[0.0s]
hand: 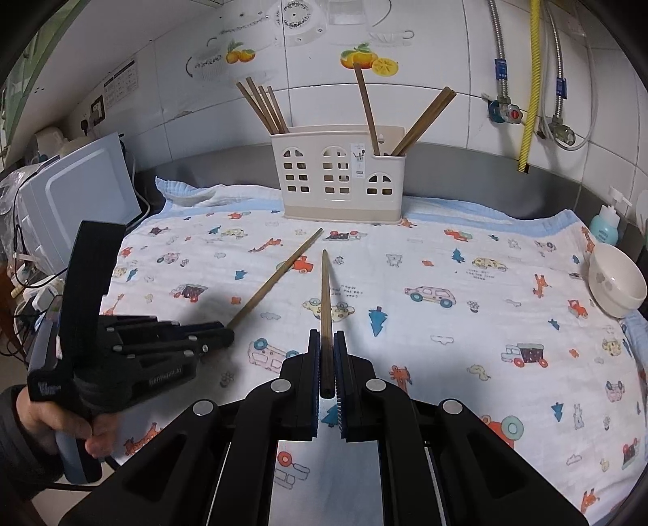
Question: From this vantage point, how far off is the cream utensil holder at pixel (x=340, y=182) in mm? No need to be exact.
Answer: about 340 mm

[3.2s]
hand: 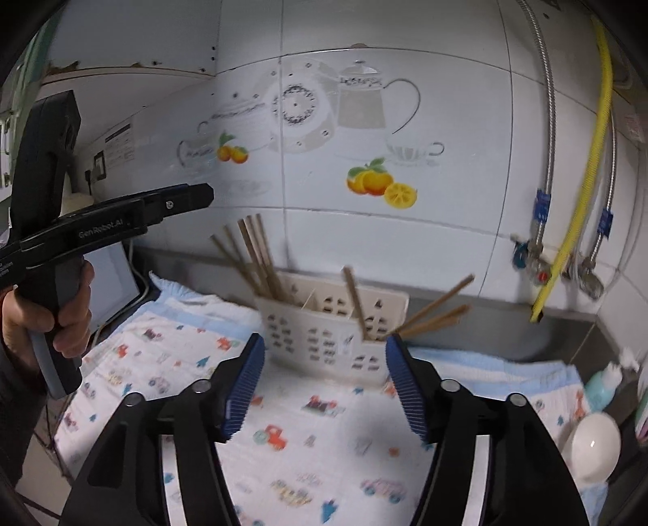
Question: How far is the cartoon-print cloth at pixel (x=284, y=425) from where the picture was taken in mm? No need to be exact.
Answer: about 292 mm

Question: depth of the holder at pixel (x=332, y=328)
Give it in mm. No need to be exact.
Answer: about 292 mm

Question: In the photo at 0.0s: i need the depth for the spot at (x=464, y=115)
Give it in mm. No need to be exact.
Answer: about 326 mm

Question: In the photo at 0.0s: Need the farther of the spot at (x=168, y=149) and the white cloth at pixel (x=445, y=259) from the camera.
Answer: the spot at (x=168, y=149)

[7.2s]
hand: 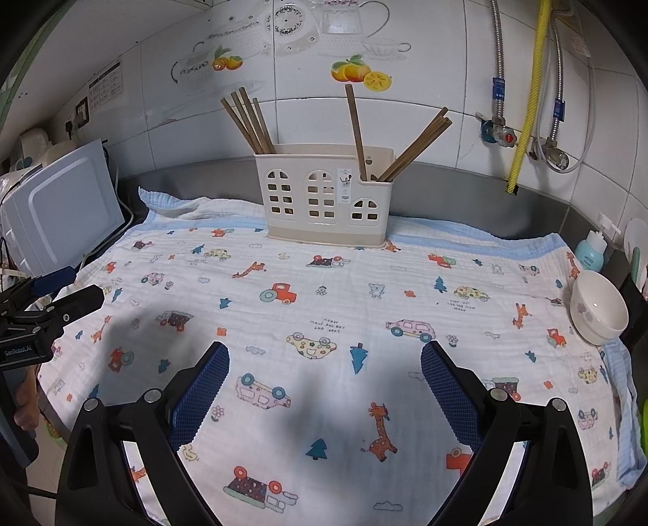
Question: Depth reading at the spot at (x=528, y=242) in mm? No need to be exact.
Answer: about 362 mm

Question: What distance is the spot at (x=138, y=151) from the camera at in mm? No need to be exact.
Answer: about 438 mm

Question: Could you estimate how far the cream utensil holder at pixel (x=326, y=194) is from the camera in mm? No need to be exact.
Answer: about 330 mm

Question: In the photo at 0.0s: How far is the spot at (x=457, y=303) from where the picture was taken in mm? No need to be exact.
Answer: about 232 mm

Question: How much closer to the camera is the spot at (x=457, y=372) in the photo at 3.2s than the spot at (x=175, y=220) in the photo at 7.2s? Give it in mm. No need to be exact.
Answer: 119 mm

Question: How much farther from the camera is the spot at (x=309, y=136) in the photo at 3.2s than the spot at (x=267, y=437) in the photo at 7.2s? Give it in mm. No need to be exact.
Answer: 145 mm

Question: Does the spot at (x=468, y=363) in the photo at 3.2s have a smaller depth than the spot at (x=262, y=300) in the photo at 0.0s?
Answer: no

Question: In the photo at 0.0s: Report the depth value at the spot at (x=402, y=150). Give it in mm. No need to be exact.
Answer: about 292 mm

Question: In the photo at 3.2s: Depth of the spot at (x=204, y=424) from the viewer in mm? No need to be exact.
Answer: about 60 mm

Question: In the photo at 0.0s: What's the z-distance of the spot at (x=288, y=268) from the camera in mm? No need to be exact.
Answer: about 297 mm

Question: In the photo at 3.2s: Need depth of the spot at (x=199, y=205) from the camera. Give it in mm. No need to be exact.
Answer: about 164 mm

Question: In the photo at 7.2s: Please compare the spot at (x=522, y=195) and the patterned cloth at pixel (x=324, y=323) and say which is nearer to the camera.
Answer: the patterned cloth at pixel (x=324, y=323)

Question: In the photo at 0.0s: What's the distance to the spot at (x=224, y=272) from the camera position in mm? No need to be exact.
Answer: about 300 mm

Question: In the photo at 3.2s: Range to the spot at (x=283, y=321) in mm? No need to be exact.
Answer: about 320 mm

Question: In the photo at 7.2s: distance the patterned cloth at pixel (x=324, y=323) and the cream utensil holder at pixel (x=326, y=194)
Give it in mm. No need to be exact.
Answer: about 175 mm

